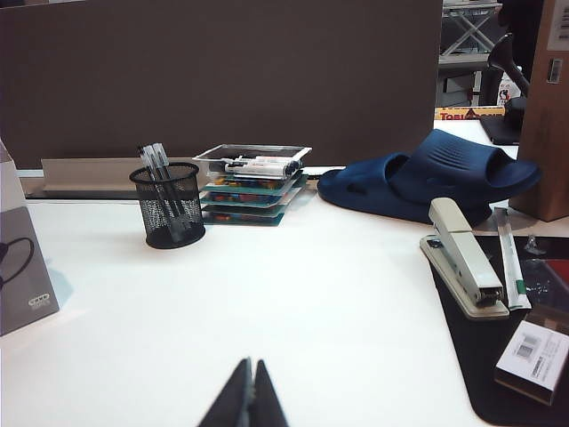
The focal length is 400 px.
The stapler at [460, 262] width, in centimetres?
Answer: Around 5.4 cm
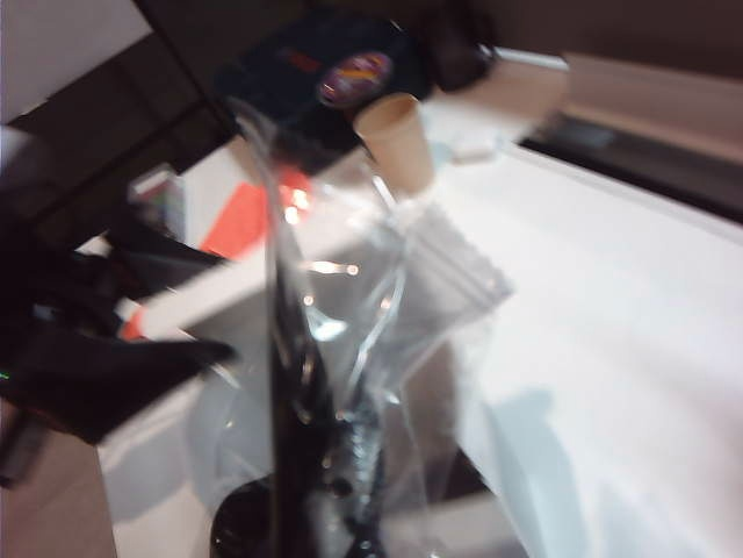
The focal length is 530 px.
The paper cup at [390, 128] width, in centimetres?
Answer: Around 6.2 cm
